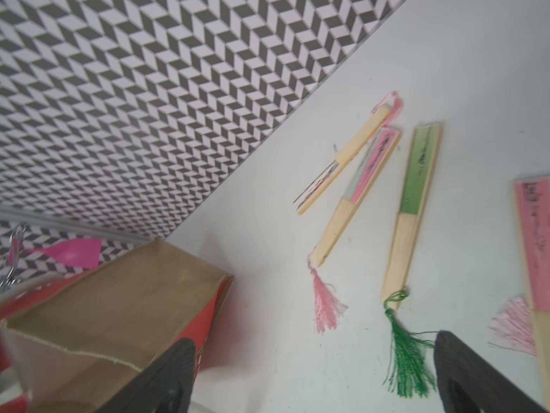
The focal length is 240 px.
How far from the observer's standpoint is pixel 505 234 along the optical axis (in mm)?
207

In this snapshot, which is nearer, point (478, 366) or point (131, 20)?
point (478, 366)

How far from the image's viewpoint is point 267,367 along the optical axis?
13.87 inches

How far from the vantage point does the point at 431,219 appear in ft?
0.830

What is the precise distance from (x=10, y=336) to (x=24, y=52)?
41.0cm

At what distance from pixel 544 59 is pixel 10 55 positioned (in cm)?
73.7

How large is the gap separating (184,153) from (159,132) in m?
0.076

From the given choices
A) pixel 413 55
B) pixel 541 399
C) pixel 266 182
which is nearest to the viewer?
pixel 541 399

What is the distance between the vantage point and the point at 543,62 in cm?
22.5

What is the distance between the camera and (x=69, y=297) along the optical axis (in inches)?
13.22

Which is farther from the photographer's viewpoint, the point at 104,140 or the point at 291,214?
the point at 104,140

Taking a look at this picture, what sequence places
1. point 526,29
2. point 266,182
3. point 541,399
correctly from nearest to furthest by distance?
point 541,399, point 526,29, point 266,182

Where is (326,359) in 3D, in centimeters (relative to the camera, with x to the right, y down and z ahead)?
(6.5, 17.9, 29.2)

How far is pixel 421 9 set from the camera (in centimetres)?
34.9

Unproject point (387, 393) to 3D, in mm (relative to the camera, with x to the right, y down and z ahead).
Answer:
(117, 179, 236)

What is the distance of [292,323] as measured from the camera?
34.4cm

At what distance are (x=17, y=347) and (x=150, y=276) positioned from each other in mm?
160

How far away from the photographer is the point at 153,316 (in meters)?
0.364

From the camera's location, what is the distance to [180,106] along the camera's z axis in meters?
0.520

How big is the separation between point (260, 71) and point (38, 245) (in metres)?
0.767

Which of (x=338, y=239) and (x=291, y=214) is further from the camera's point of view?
(x=291, y=214)

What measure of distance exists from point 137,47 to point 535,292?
602 mm

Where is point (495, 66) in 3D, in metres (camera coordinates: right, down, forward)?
(0.248, -0.146, 0.254)
